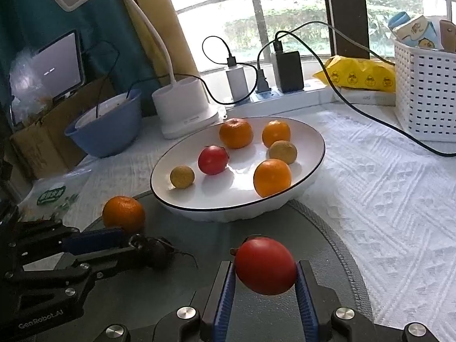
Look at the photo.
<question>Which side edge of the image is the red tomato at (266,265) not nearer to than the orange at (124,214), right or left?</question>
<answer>left</answer>
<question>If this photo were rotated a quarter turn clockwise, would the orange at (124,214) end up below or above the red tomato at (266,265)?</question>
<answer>above</answer>
